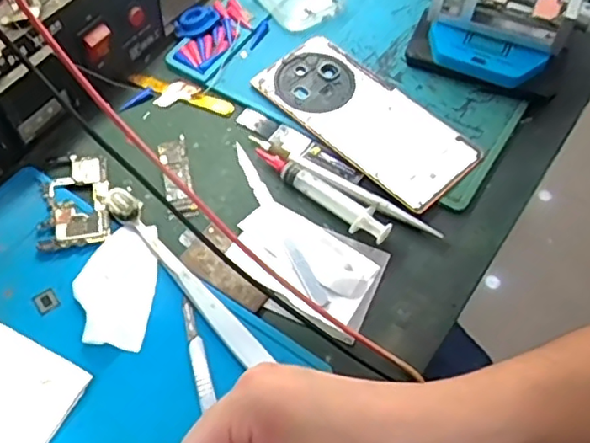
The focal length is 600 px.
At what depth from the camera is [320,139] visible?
0.423m

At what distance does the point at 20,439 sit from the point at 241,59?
0.305m

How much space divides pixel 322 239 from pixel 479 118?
0.499ft

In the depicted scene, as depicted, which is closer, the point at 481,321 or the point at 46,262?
the point at 46,262

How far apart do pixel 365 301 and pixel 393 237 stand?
48 millimetres

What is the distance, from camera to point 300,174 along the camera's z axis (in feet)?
1.306

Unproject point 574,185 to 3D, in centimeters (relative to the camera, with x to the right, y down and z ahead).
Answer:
(59.0, -7.4, 132.1)

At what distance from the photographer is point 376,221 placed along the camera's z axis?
38.1cm

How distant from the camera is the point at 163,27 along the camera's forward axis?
18.22 inches

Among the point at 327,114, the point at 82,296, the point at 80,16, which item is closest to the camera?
the point at 82,296

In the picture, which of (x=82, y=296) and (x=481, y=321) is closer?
(x=82, y=296)

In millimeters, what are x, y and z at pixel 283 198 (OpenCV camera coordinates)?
(-8, -15, 400)

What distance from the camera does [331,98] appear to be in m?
0.446

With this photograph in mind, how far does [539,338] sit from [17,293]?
1.266 metres

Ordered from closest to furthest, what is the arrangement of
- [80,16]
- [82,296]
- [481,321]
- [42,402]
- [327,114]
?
[42,402] < [82,296] < [80,16] < [327,114] < [481,321]

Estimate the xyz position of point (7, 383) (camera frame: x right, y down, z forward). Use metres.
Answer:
(-0.158, 0.089, 0.317)

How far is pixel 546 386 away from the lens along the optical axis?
0.278 metres

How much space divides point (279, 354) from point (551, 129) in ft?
0.844

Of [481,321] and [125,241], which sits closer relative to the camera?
[125,241]

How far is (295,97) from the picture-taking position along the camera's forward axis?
0.447 metres

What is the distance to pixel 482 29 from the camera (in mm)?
450

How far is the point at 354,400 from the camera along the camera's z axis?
0.247 m

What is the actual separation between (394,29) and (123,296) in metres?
0.304
